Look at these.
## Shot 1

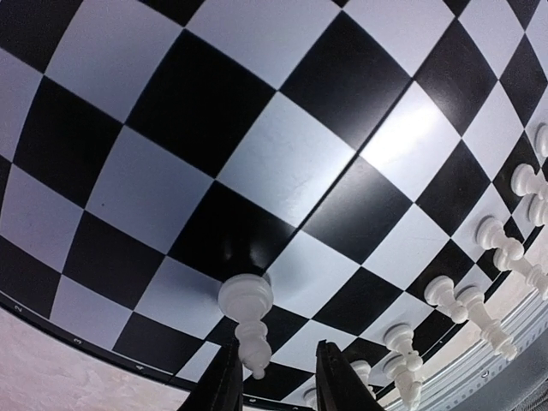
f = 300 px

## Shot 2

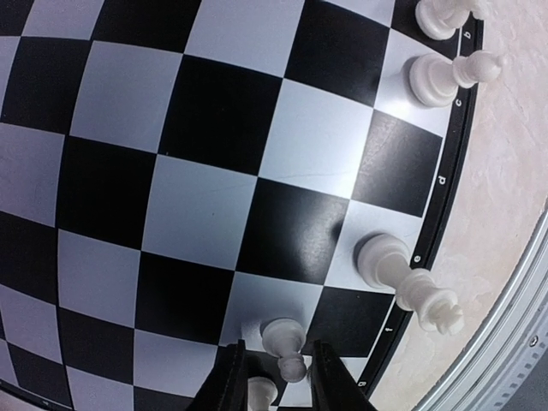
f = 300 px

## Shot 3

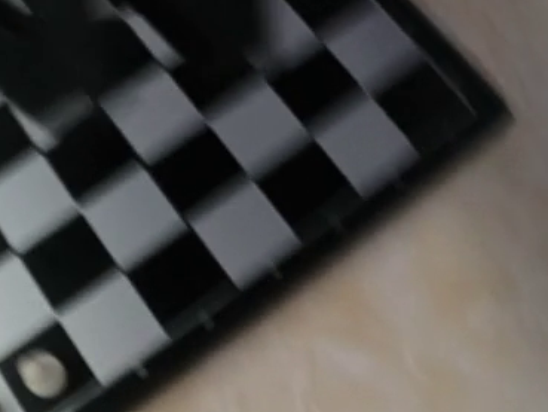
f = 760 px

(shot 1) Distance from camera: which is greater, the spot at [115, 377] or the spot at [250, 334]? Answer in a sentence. Looking at the spot at [115, 377] and the spot at [250, 334], the one further back is the spot at [115, 377].
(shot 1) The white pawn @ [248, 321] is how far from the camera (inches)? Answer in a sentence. The distance between the lens and the white pawn @ [248, 321] is 3.7 inches.
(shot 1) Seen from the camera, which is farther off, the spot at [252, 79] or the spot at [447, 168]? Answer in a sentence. Of the spot at [252, 79] and the spot at [447, 168], the one sitting further away is the spot at [447, 168].
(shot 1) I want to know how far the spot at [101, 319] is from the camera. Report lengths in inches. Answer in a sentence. The spot at [101, 319] lies at roughly 4.1 inches from the camera.
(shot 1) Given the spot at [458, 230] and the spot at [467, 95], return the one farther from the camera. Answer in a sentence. Of the pair the spot at [458, 230] and the spot at [467, 95], the one farther out is the spot at [458, 230].
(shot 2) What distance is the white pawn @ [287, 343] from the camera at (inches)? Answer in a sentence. Relative to the camera, the white pawn @ [287, 343] sits at a depth of 3.7 inches.
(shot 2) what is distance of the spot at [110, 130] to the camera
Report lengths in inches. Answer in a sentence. The photo places the spot at [110, 130] at a depth of 3.2 inches.
